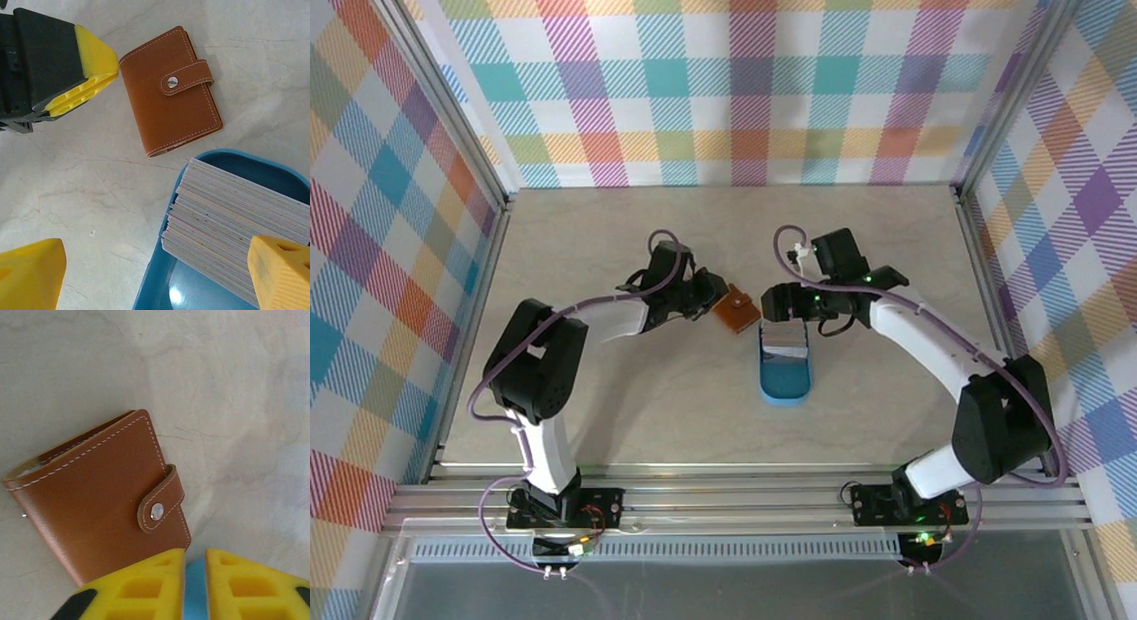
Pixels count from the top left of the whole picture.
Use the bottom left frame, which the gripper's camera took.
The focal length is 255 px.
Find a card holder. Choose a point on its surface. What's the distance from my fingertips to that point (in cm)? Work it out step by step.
Where the fingertips would meet: at (194, 561), depth ~ 9.3 cm
Card holder: at (96, 497), depth ~ 11.7 cm
Ahead = object depth - fingertip depth = 11.7 - 9.3 = 2.4 cm
Right of the fingertips ~ -4.5 cm
Down from the fingertips ~ -2.0 cm
Total distance = sqrt(ahead**2 + right**2 + down**2) = sqrt(2.4**2 + (-4.5)**2 + (-2.0)**2) = 5.5 cm
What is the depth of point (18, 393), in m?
0.106
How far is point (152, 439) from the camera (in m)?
0.144
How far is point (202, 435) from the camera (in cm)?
20.6
